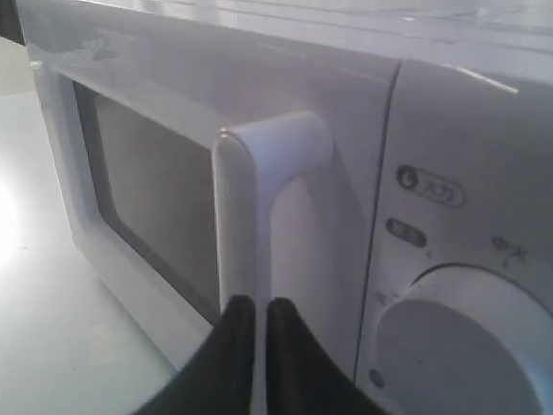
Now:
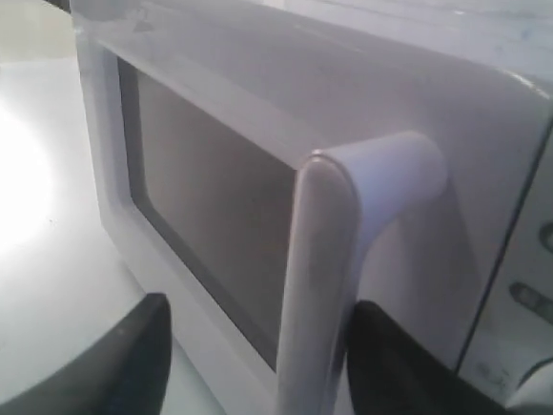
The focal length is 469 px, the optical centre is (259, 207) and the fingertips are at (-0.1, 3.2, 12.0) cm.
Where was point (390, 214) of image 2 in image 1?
[287, 171]
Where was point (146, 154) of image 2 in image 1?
[108, 170]
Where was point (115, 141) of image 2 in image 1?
[78, 163]
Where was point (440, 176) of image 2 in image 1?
[326, 142]
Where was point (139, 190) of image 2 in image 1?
[106, 205]
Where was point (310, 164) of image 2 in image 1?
[218, 140]
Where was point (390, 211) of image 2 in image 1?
[286, 168]
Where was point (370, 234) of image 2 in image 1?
[272, 189]
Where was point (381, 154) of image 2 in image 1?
[275, 123]
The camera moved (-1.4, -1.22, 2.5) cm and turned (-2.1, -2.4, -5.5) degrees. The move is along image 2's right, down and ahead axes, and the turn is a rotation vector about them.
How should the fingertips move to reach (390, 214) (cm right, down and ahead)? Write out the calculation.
In image 1: (287, 171)
Lens distortion: small
Corrected for the turn = (287, 171) rotated by (2.1, 2.4, 5.5) degrees = (311, 157)
Parallax in x = 311 - 390 = -79 px
Pixels from centre = 311 - 259 = 52 px
Depth = (focal length * move right - pixels from centre * move ahead) / parallax = (469 * (-1.4) - 52 * 2.5) / (-79) = (-656.6 - 130) / (-79) = -786.6 / (-79) = 10.0 cm
Right of the camera = (x - centre x) * depth / focal length = (390 - 259) * 10.0 / 469 = 2.8 cm
Down from the camera = (y - centre y) * depth / focal length = (214 - 207) * 10.0 / 469 = 0.1 cm
Offset = (right, down, depth) - fingertips = (2.8, 0.1, 10.0) - (-0.1, 3.2, 12.0) = (2.9, -3.1, -2.0) cm
Between the fingers? no
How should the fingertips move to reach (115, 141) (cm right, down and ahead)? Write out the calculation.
In image 1: (78, 163)
Lens distortion: small
Corrected for the turn = (78, 163) rotated by (2.1, 2.4, 5.5) degrees = (105, 130)
Parallax in y = 130 - 141 = -11 px
Pixels from centre = 130 - 207 = -77 px
Depth = (focal length * move down - pixels from centre * move ahead) / parallax = (469 * (-1.22) - (-77) * 2.5) / (-11) = (-572.18 - (-192.5)) / (-11) = -379.68 / (-11) = 34.5 cm
Right of the camera = (x - centre x) * depth / focal length = (115 - 259) * 34.5 / 469 = -10.6 cm
Down from the camera = (y - centre y) * depth / focal length = (141 - 207) * 34.5 / 469 = -4.9 cm
Offset = (right, down, depth) - fingertips = (-10.6, -4.9, 34.5) - (-0.1, 3.2, 12.0) = (-10.5, -8.1, 22.5) cm
Between the fingers? no
